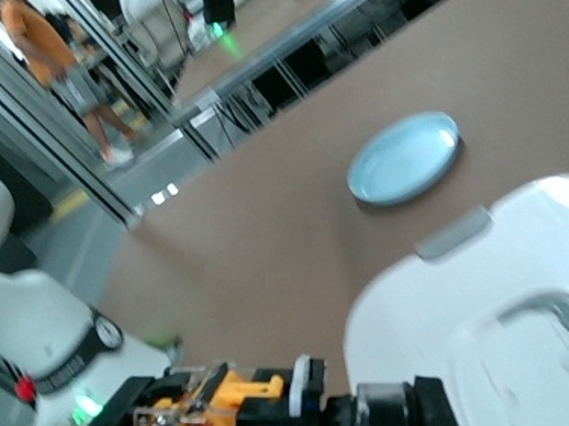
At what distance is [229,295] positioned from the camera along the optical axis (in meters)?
0.932

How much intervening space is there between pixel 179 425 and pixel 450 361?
0.272 m

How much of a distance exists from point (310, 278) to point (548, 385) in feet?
1.717

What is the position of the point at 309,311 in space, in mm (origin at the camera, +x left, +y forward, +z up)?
(-34, 776, -130)

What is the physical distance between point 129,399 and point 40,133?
1288 millimetres

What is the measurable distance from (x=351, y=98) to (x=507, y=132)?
0.451 m

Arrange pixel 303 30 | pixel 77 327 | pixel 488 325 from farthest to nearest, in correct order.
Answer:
pixel 303 30, pixel 77 327, pixel 488 325

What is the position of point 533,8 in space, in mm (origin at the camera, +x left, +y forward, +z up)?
(-437, 983, 360)

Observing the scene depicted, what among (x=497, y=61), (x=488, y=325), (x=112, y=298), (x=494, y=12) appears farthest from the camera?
(x=112, y=298)

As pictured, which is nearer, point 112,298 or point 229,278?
point 229,278

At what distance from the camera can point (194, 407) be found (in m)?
0.134

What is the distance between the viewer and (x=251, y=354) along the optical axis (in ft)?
2.592

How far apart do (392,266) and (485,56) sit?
45.6 centimetres

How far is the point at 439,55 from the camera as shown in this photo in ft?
3.540

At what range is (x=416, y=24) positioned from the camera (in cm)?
125.2

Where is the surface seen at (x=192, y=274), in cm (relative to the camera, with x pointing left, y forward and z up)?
(16.1, 105.9, -10.8)

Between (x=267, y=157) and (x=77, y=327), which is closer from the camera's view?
(x=77, y=327)

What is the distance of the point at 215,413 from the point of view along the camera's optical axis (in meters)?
0.132

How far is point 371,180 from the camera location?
892 mm

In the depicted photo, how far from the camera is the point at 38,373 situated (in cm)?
76.3

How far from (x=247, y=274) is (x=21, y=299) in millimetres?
336

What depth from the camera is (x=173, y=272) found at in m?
1.113

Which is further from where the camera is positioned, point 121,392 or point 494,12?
point 494,12
